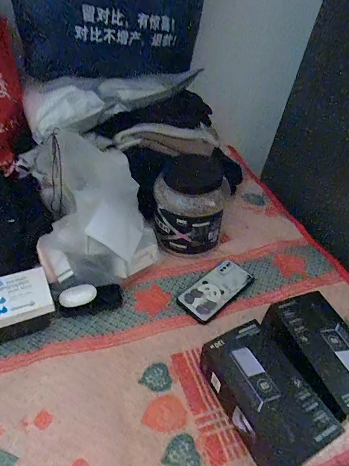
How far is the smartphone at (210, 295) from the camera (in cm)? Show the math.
Opposite edges: (188, 314), (240, 266)
Real size parallel to the image plane: about 14.1 cm
Apparent size = sqrt((240 - 188)^2 + (314 - 266)^2) = 71 px
Focal length: about 320 px
Depth = focal length * real size / apparent size = 320 * 14.1 / 71 = 63.5 cm
